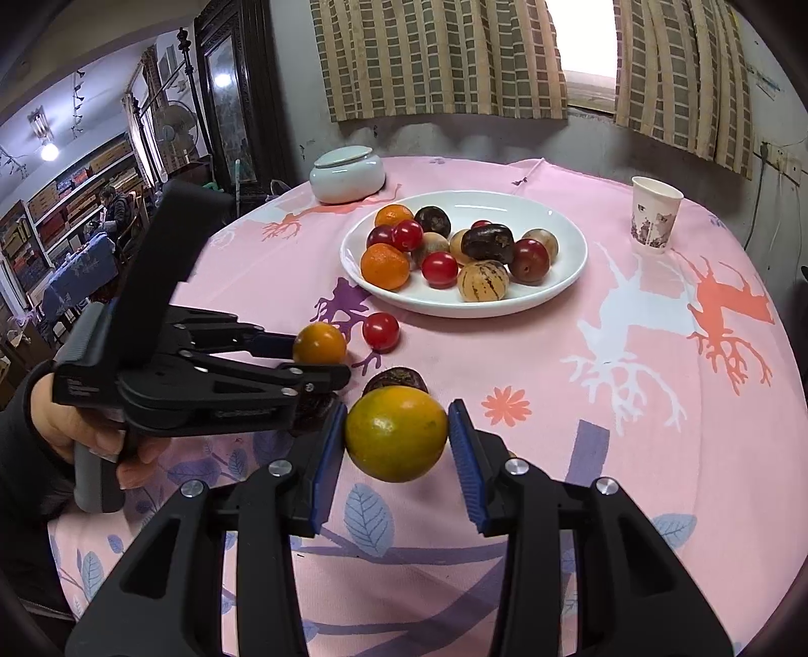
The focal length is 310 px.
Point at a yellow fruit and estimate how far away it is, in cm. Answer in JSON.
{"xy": [397, 429], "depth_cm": 10.2}
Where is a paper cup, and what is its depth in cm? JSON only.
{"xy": [649, 231], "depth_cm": 26.9}
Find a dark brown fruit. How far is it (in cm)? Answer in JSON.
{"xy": [484, 242], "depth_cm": 23.4}
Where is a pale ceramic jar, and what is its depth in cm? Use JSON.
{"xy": [346, 174], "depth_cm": 47.0}
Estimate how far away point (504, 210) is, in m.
0.363
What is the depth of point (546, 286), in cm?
25.7
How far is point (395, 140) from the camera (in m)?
1.088
